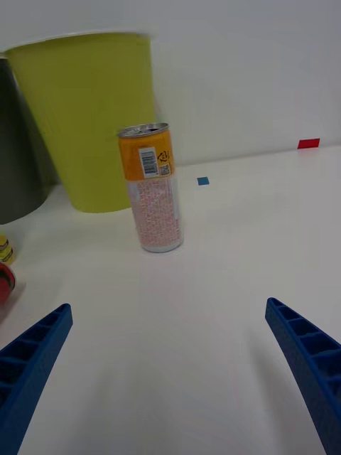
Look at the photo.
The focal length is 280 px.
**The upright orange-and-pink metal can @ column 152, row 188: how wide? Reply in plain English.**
Measured across, the upright orange-and-pink metal can @ column 152, row 188 comes to 5.1 centimetres.

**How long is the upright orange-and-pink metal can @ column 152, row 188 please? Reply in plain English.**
The overall length of the upright orange-and-pink metal can @ column 152, row 188 works out to 13.9 centimetres.

